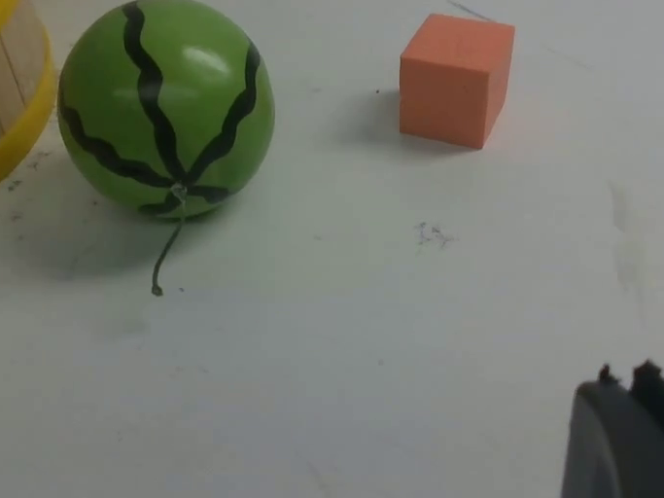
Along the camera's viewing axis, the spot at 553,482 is 0.234 m out.
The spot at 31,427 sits 0.260 m from the camera.
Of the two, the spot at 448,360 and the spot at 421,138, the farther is the spot at 421,138.
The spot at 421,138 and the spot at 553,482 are 0.149 m apart.
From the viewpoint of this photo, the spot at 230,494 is 0.238 m away.
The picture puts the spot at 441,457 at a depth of 0.242 m.
